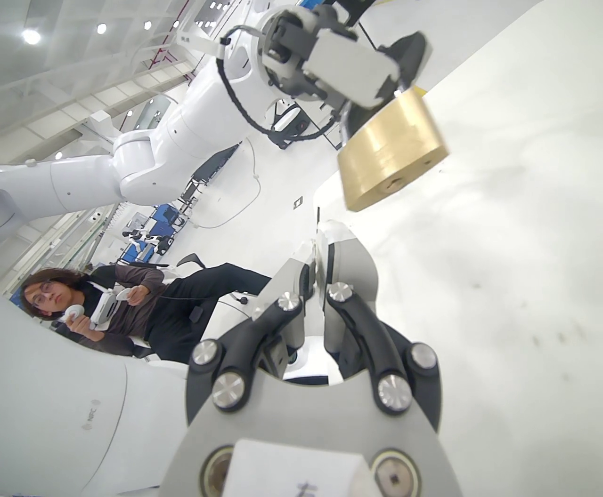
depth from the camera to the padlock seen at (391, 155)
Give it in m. 0.092 m
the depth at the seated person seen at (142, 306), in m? 1.199 m
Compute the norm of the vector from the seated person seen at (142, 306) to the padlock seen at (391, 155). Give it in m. 1.497 m
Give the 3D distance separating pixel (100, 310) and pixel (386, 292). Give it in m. 1.331 m
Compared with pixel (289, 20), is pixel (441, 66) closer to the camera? No
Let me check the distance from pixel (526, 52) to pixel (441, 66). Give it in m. 2.011 m
